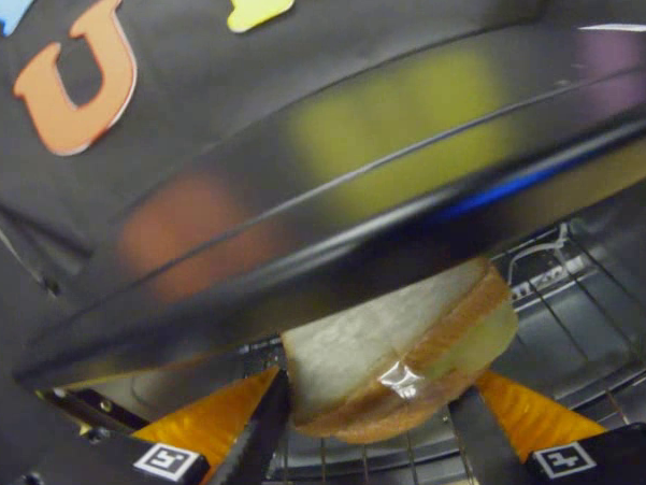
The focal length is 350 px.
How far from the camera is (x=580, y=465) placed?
52 millimetres

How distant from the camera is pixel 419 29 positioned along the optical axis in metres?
0.36

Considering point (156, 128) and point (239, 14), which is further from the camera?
point (156, 128)

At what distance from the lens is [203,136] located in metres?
0.44

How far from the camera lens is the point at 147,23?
366mm

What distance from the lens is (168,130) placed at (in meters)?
0.44

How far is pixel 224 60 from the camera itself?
1.303 feet

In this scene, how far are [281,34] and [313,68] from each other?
0.237ft

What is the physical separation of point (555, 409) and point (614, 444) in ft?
0.12

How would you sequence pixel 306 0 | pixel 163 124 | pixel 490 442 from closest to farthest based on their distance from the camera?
1. pixel 490 442
2. pixel 306 0
3. pixel 163 124

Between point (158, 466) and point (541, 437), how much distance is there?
112mm

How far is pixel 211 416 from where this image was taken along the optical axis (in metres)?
0.11

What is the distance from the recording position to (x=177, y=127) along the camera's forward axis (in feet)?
1.44

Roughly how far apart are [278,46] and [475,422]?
476 millimetres

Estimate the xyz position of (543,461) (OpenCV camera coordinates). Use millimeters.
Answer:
(53, 65, 59)

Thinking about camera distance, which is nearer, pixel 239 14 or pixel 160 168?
pixel 239 14

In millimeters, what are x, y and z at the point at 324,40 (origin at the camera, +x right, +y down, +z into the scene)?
(-9, -294, 380)

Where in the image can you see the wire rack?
(591, 318)

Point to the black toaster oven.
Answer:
[364,168]
